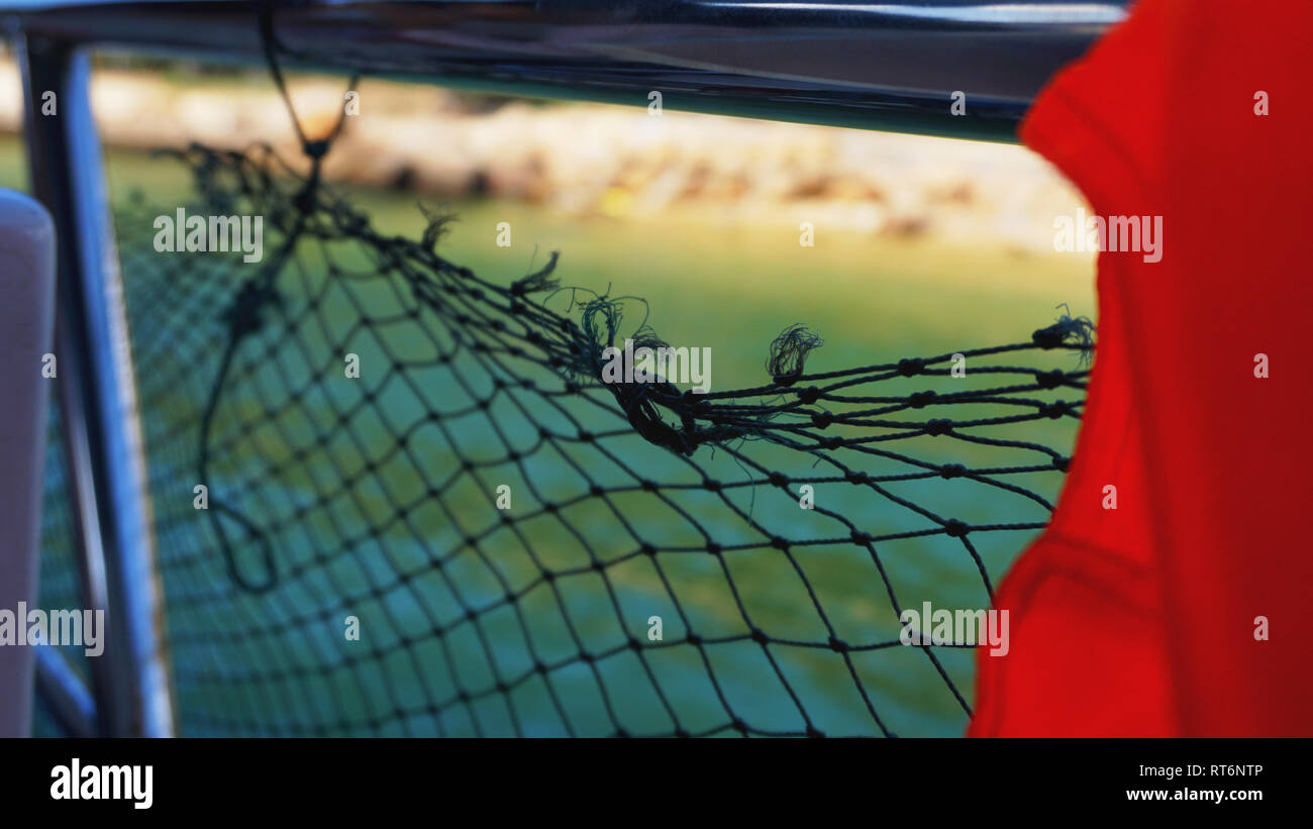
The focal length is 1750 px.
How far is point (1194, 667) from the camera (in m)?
0.74
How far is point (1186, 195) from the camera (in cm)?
72.9
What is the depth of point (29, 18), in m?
1.01
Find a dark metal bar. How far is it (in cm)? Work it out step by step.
Location: (97, 399)
Edge pixels: (51, 42), (139, 735)
Size in the image = sqrt((139 - 51)^2 + (735 - 42)^2) = 699 px
Physical size ≈ 42.0 cm
Distance = focal length * physical size / size in the image = 1750 * 42.0 / 699 = 105.2 cm
